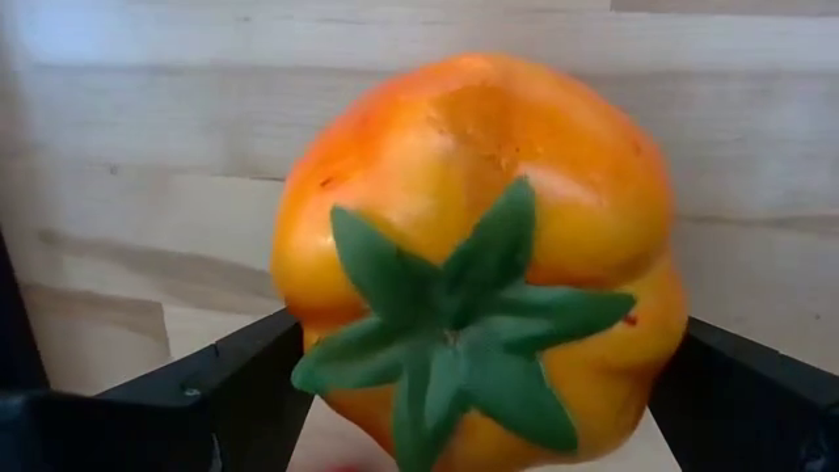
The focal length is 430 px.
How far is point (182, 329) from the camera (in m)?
0.151
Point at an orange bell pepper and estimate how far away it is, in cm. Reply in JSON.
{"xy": [485, 249], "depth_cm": 6.6}
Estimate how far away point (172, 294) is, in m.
0.146
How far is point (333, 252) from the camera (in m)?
0.069
